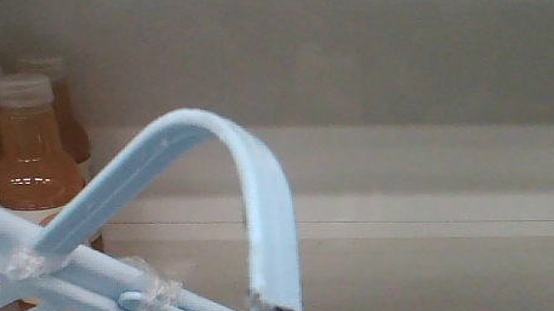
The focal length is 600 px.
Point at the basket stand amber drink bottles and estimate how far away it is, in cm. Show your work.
Location: (23, 150)
Edge pixels: (39, 74), (39, 211)
Size in the image = 211 - 74 = 137 px
True size ~ 9.1 cm
Depth = focal length * true size / size in the image = 600 * 9.1 / 137 = 39.9 cm
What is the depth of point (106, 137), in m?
0.572
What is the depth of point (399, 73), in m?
0.579
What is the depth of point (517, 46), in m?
0.571
